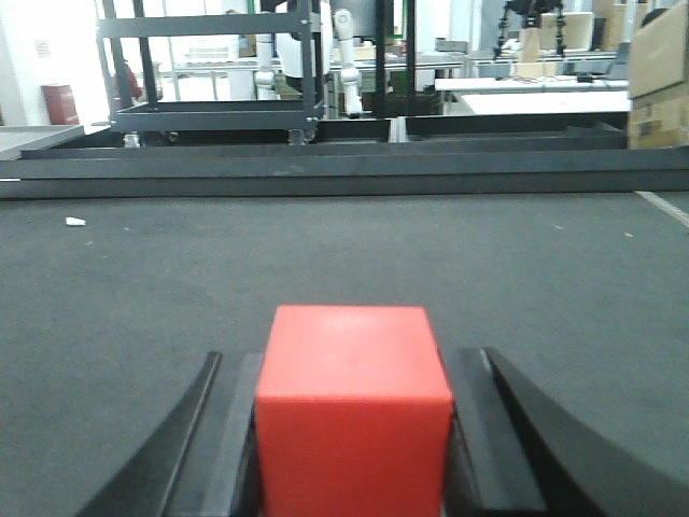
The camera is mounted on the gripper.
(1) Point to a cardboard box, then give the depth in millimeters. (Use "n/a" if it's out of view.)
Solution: x=659, y=75, 984 mm
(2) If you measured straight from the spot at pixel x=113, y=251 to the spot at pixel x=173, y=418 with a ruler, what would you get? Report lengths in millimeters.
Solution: It comes to 780 mm.
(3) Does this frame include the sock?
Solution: no
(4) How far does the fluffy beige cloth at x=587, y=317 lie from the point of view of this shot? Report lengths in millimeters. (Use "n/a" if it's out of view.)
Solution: n/a
